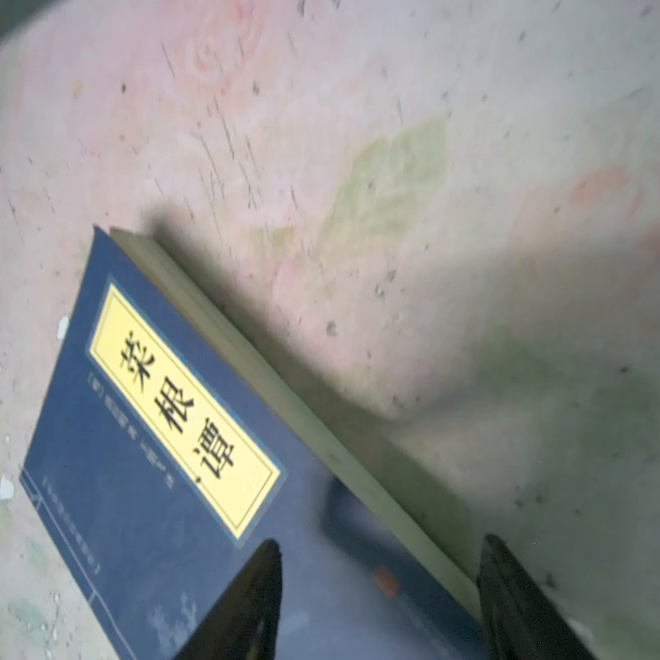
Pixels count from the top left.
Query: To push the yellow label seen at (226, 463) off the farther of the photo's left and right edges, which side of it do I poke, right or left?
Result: Left
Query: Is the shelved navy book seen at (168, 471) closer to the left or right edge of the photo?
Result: Left
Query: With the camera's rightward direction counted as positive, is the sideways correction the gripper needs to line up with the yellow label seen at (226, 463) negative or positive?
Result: Negative
